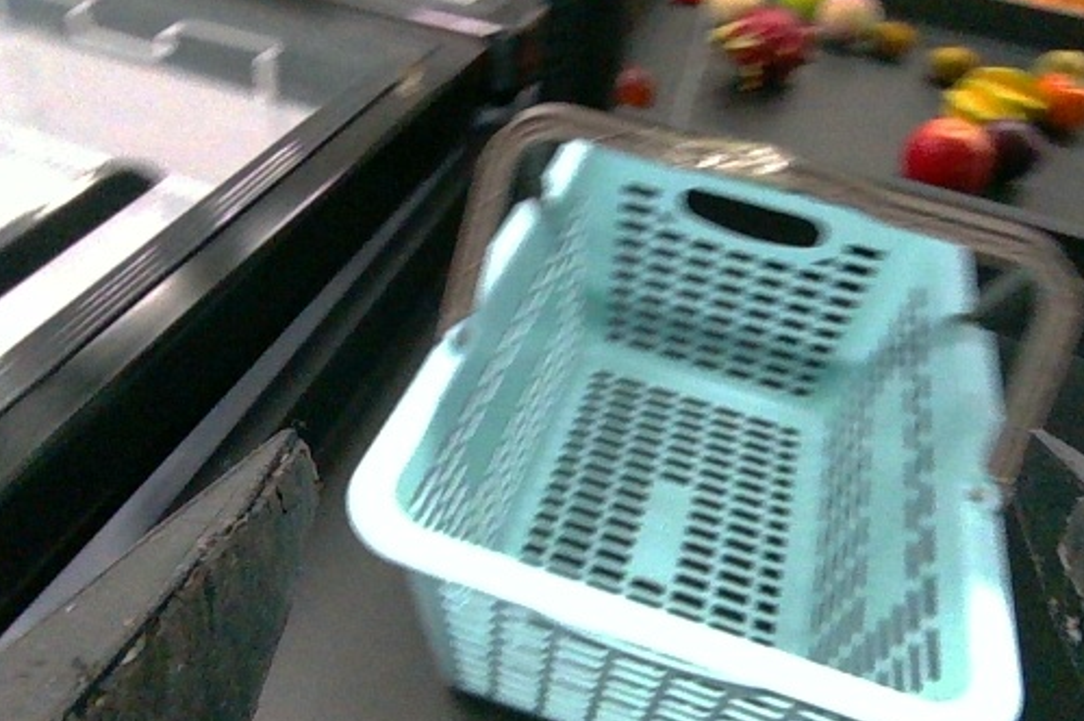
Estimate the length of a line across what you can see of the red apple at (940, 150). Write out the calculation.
Real size ≈ 10.5 cm
Opposite edges: (907, 142), (996, 164)
Apparent size = √((996 - 907)² + (164 - 142)²) = 92 px
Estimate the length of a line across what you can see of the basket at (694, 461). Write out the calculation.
Real size ≈ 29.1 cm
Opposite edges: (424, 366), (1002, 547)
Apparent size = √((1002 - 424)² + (547 - 366)²) = 606 px
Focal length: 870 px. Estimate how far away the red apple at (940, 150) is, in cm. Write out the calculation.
Depth = focal length · real size / apparent size = 870 · 10.5 / 92 = 99.3 cm
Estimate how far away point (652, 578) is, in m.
0.59
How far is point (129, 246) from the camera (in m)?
0.56
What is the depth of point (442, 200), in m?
0.81
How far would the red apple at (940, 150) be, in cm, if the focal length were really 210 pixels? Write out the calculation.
Depth = focal length · real size / apparent size = 210 · 10.5 / 92 = 24.0 cm
